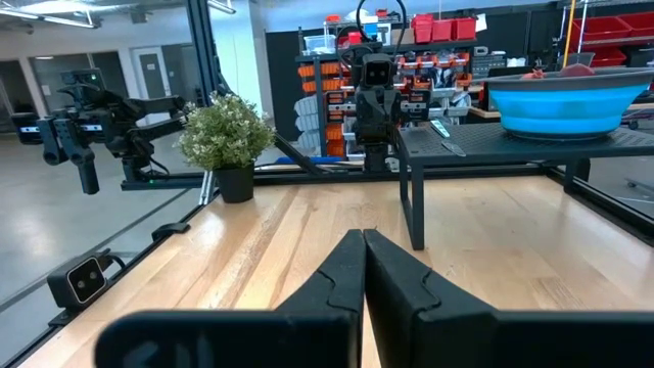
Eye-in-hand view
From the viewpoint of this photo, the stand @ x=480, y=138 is 0.48 m away.
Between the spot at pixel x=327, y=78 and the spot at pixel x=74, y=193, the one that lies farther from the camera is the spot at pixel x=74, y=193.
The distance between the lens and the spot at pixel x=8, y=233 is 2.74 m.
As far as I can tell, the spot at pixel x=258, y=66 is 4.89 m from the camera.
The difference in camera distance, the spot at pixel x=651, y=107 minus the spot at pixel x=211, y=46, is 1.26 m.
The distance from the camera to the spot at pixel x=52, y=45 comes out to 4.59 m.
